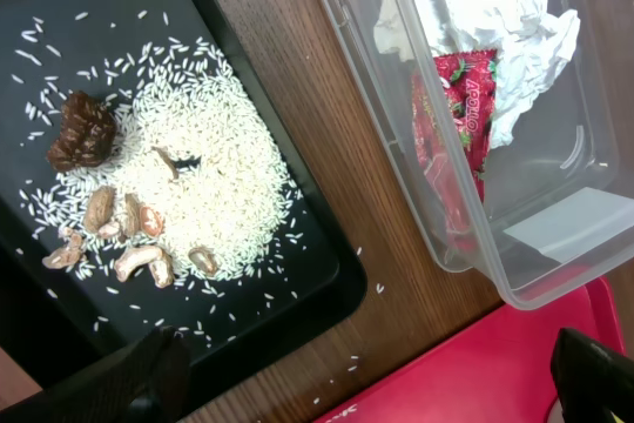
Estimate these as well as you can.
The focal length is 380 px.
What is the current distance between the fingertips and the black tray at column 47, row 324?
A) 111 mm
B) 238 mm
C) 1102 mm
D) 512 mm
B)
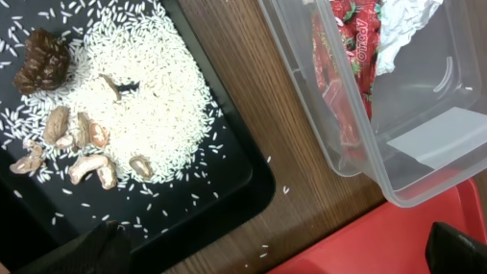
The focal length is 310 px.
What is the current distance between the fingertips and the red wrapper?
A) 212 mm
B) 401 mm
A)
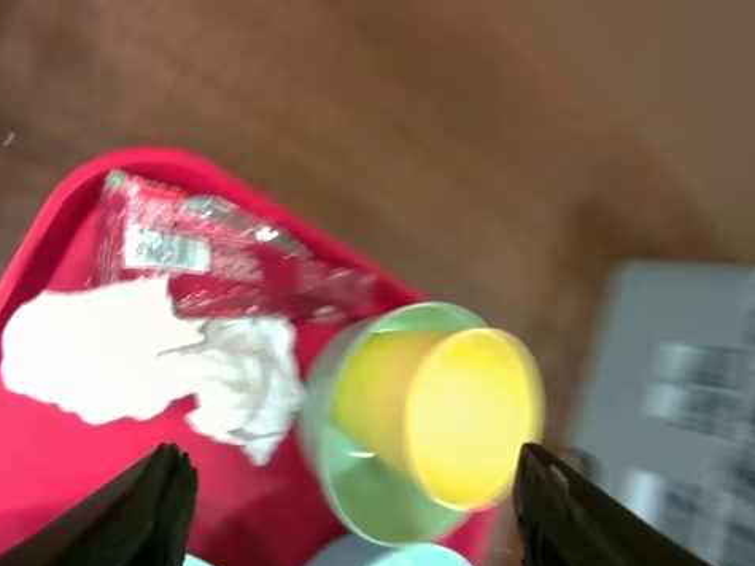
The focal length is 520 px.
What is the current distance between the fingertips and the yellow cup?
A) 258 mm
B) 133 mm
B)
